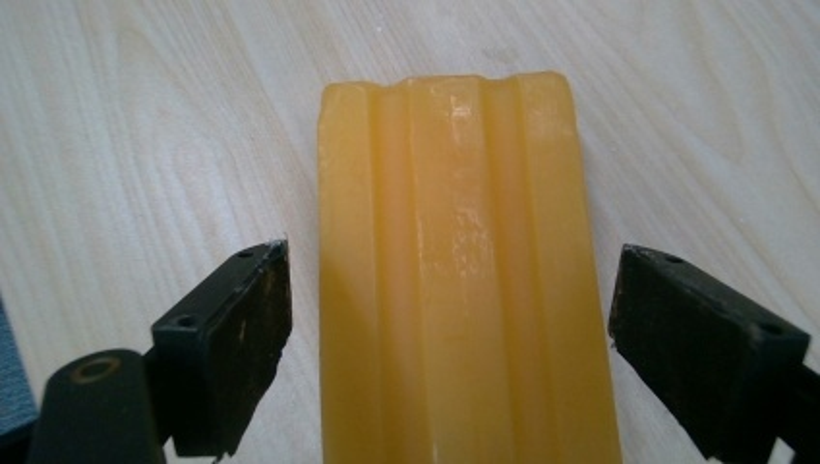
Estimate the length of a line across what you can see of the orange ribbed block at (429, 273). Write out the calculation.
Real size ≈ 7.1 cm
Endpoints: (321, 277), (595, 267)
Size in pixels = √((595 - 321)² + (277 - 267)²) = 274 px
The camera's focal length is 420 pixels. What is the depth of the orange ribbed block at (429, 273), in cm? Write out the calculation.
Depth = focal length · real size / size in pixels = 420 · 7.1 / 274 = 10.9 cm
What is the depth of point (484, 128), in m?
0.116
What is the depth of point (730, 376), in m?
0.064
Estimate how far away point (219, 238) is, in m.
0.140
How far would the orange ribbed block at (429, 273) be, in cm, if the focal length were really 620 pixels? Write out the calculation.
Depth = focal length · real size / size in pixels = 620 · 7.1 / 274 = 16.1 cm
